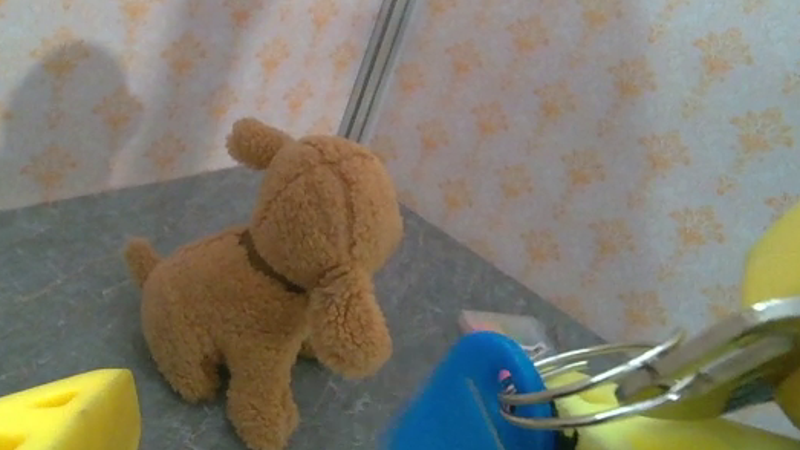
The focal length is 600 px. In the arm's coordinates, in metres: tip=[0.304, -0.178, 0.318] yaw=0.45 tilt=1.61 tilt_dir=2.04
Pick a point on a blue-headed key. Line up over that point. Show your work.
Blue-headed key: at (467, 444)
Where the gripper would land: below the picture
Error right in the picture ≈ 0.022 m
Error up in the picture ≈ -0.006 m (measured parallel to the ground, though from here the point appears above the landing spot)
Picture right, in the arm's axes = (cos(yaw), sin(yaw)) = (cos(0.45), sin(0.45)) = (0.900, 0.435)
Picture up, in the arm's axes = (-sin(yaw), cos(yaw)) = (-0.435, 0.900)
Move = error right × picture right + error up × picture up = 0.022 × (0.900, 0.435) + (-0.006) × (-0.435, 0.900) = (0.022, 0.004) m
New position = tip + move = (0.304, -0.178) + (0.022, 0.004) = (0.326, -0.174) m
Length of the move = √(0.022² + 0.004²) = 0.022 m
Already lined up (within 0.02 m)? 0.022 ≥ 0.02, so no
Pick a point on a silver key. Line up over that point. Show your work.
Silver key: at (731, 352)
Where the gripper would land: below the picture
Error right in the picture ≈ 0.031 m
Error up in the picture ≈ -0.023 m (measured parallel to the ground, though from here the point appears above the landing spot)
Picture right, in the arm's axes = (cos(yaw), sin(yaw)) = (cos(0.45), sin(0.45)) = (0.900, 0.435)
Picture up, in the arm's axes = (-sin(yaw), cos(yaw)) = (-0.435, 0.900)
Move = error right × picture right + error up × picture up = 0.031 × (0.900, 0.435) + (-0.023) × (-0.435, 0.900) = (0.038, -0.007) m
New position = tip + move = (0.304, -0.178) + (0.038, -0.007) = (0.342, -0.185) m
Length of the move = √(0.038² + (-0.007)²) = 0.039 m
Already lined up (within 0.02 m)? 0.039 ≥ 0.02, so no
